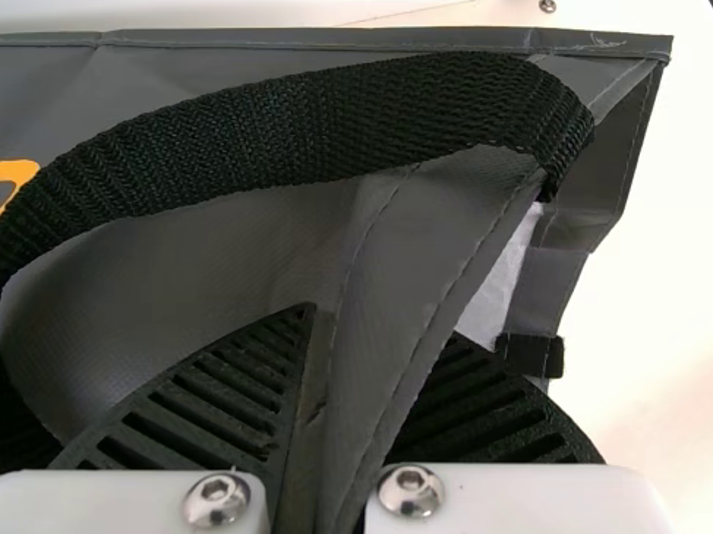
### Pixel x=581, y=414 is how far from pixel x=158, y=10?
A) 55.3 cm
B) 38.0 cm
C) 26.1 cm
B

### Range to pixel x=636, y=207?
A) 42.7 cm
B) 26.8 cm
A

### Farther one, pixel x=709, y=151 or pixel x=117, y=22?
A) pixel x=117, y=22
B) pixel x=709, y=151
B

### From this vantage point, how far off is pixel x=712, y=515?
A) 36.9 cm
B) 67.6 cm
A

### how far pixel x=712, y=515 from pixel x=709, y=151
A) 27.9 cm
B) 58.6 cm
A

